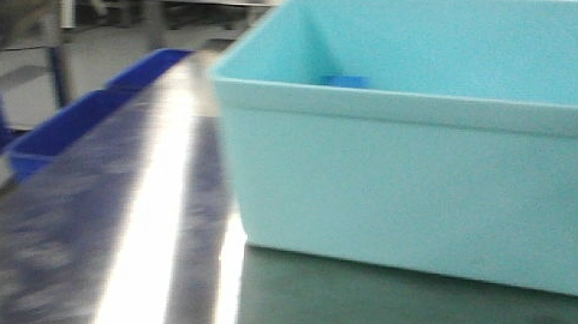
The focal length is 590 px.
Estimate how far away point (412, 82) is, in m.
0.486
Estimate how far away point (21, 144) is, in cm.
105.0
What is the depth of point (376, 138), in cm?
27.3
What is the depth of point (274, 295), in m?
0.325
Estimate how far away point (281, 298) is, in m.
0.324
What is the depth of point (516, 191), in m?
0.269
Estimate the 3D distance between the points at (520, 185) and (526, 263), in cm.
4.1
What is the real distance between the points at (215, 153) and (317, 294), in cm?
9.5
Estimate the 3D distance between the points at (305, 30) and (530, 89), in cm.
18.6
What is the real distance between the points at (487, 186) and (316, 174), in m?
0.079
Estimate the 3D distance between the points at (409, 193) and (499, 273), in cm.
5.9
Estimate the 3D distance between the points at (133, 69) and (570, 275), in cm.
131.1
